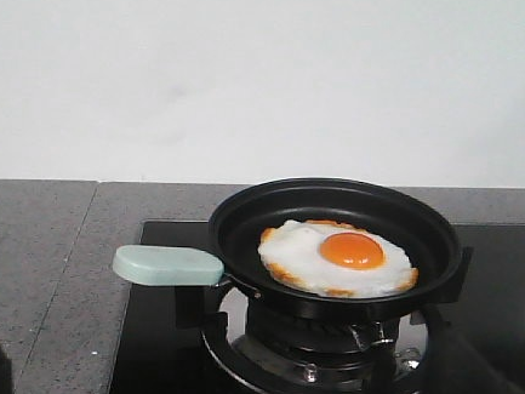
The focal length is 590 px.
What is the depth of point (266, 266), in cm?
40.0
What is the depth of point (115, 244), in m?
0.555
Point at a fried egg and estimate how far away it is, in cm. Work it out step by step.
Location: (320, 257)
Opposite edges: (259, 254), (410, 263)
Span in the image = √((410 - 259)² + (263 - 254)²) = 151 px
Real span ≈ 10.0 cm
Depth = focal length × real span / span in the image = 590 × 10.0 / 151 = 39.1 cm
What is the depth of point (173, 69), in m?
0.613
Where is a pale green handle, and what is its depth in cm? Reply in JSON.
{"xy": [142, 264], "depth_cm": 26.1}
